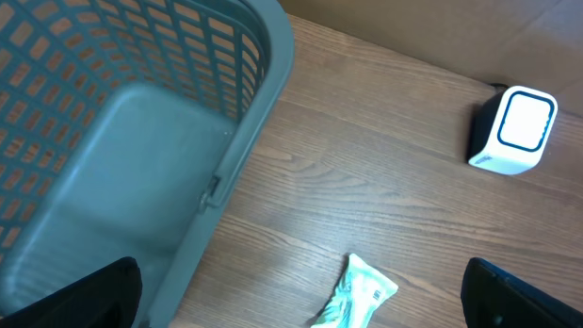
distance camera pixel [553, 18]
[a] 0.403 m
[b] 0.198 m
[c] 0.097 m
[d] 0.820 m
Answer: a
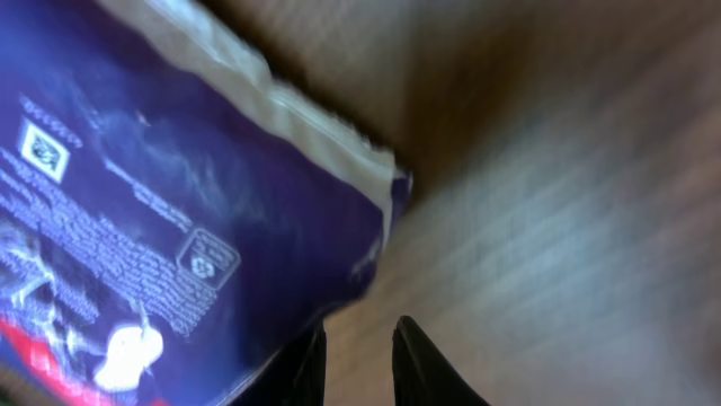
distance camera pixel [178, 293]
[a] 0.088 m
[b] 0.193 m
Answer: a
